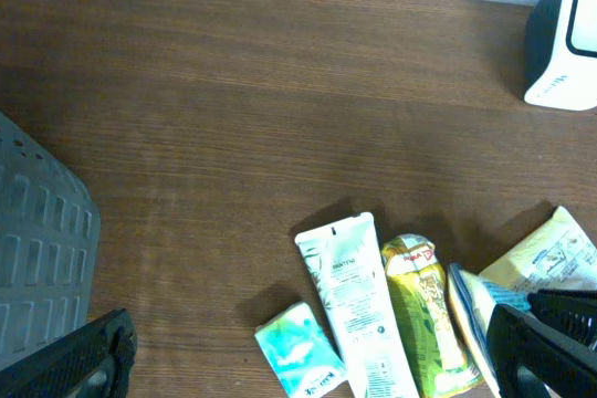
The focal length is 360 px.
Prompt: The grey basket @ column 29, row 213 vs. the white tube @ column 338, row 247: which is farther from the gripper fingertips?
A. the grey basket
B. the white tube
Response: B

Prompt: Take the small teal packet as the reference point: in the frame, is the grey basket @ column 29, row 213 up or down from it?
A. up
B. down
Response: A

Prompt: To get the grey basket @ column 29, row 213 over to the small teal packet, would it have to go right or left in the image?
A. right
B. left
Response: A

